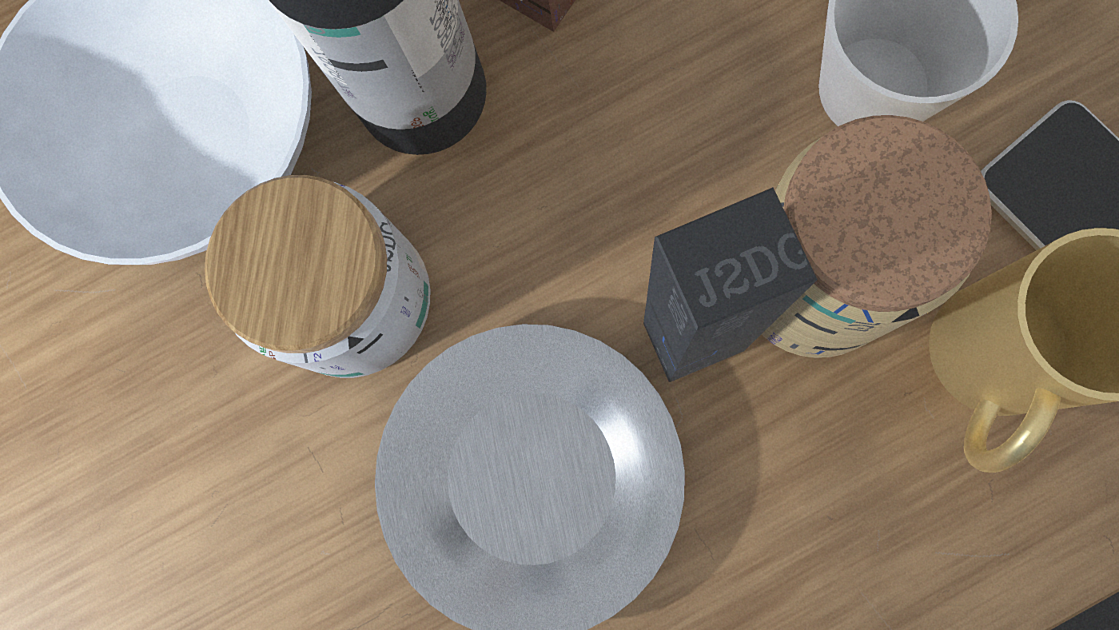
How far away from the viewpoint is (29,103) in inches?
19.65

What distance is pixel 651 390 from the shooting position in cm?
46.1

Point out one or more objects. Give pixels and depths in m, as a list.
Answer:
- jar (316,277): 0.404 m

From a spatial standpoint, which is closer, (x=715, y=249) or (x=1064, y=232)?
(x=715, y=249)

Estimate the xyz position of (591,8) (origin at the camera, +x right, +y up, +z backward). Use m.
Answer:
(0.018, 0.178, -0.520)

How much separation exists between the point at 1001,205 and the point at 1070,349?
8.3 centimetres

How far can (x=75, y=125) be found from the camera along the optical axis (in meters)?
0.515

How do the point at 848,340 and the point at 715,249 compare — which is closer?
the point at 715,249

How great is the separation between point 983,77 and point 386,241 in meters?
0.287

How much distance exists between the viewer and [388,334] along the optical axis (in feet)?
1.449

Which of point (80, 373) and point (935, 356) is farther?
point (80, 373)

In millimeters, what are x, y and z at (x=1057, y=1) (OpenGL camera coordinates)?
(278, 175, -501)

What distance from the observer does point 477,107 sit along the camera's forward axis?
50.3 cm

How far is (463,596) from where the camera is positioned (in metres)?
0.455

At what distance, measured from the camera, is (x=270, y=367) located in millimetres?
499

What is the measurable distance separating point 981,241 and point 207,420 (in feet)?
1.302

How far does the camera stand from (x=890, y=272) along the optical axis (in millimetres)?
341

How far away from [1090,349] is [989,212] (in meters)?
0.149
